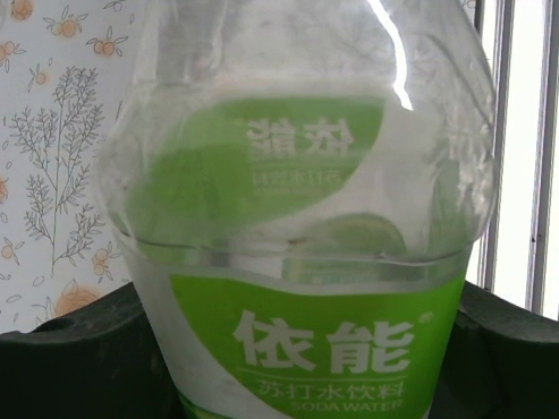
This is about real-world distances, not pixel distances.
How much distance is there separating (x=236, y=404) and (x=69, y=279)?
0.965 feet

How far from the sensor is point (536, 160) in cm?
26.9

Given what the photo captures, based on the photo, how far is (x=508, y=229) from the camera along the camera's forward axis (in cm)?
27.3

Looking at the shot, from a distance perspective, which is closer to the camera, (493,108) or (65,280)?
(493,108)

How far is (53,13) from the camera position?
1.091 ft

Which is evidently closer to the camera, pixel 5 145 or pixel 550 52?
pixel 550 52

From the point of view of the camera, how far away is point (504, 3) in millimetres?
270

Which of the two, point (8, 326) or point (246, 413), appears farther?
point (8, 326)

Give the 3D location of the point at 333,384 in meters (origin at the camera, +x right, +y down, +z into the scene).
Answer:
(0.009, 0.028, 0.072)

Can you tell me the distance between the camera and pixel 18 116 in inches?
13.33

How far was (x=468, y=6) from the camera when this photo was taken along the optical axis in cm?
27.4

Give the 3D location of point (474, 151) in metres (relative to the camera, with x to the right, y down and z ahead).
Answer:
(0.126, -0.038, 0.278)

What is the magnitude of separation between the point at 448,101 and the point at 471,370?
0.792 feet

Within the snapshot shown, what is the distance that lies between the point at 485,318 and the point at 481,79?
24.3 cm

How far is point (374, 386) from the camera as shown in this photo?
0.072m

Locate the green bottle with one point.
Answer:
[305,254]

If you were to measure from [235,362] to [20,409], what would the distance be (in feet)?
0.100

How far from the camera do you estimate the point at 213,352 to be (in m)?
0.073
